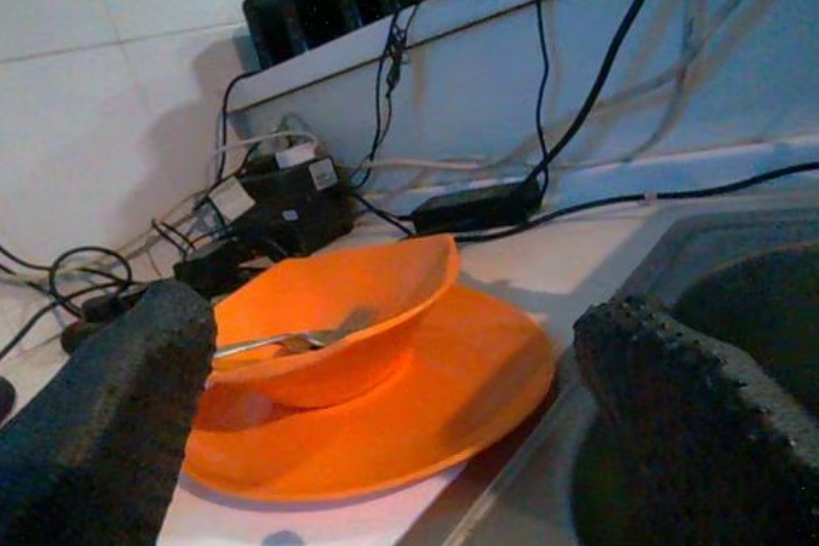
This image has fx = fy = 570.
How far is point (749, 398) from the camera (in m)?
0.07
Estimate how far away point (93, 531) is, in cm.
6.1
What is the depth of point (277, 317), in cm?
42.4
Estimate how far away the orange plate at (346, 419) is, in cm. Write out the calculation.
True size ≈ 20.5 cm
Endpoints: (199, 480), (546, 337)
Size in the image = √((546 - 199)² + (480 - 337)²) = 375 px
Distance from the camera = focal length · true size / size in the image = 570 · 20.5 / 375 = 31.2 cm
